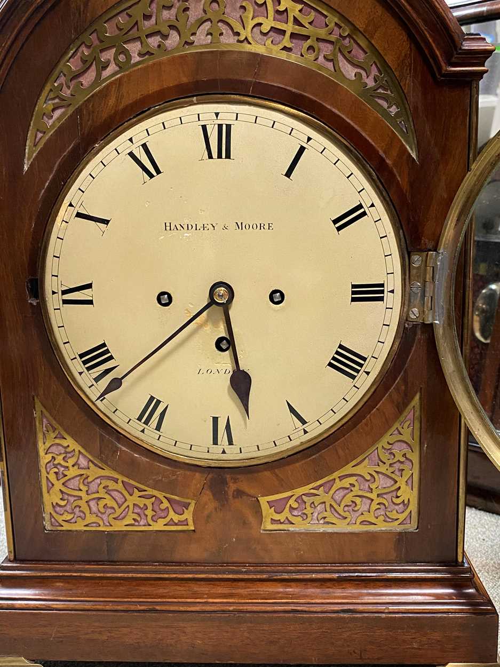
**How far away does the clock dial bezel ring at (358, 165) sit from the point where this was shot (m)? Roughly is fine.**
0.50 meters

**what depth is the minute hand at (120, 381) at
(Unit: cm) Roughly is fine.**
52 centimeters

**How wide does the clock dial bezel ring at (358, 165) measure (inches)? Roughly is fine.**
8 inches

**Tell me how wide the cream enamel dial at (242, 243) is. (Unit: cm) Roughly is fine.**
20 centimeters

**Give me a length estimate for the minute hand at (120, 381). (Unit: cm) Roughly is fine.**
9 centimeters

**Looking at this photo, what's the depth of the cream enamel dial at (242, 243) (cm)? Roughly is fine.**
51 centimeters

